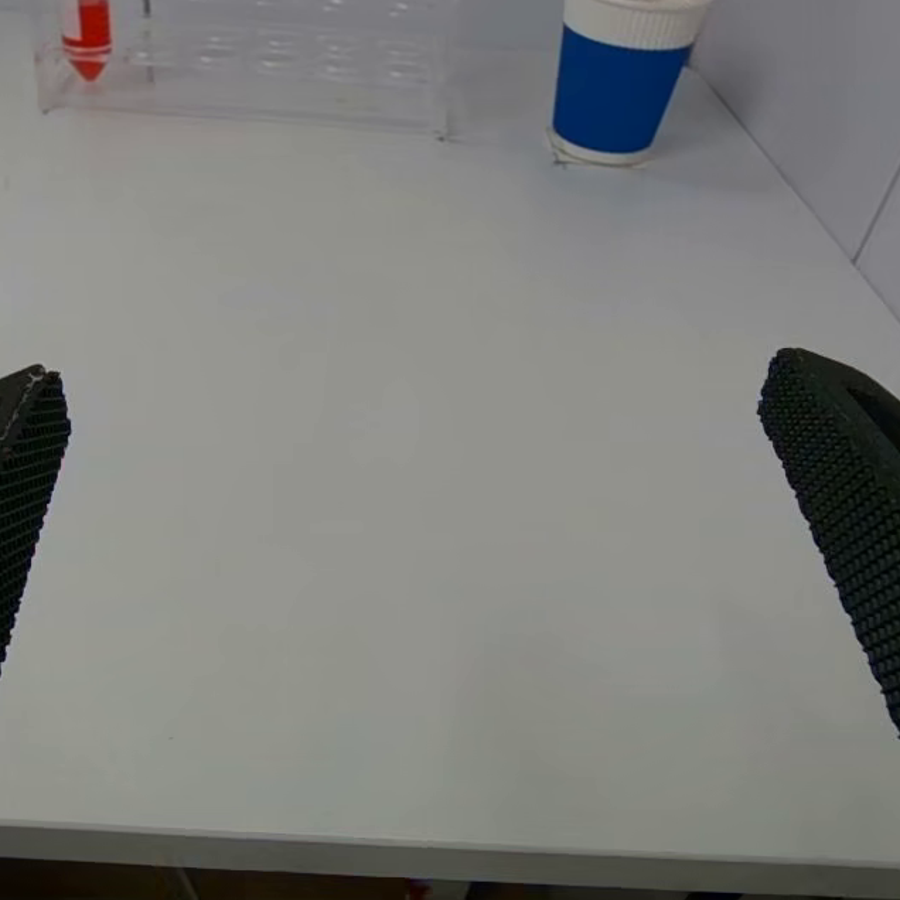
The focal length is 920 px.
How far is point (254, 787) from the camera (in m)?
0.223
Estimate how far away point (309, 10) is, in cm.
64.8
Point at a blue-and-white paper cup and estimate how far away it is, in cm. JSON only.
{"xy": [629, 36], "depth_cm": 46.7}
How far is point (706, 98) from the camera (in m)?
0.619
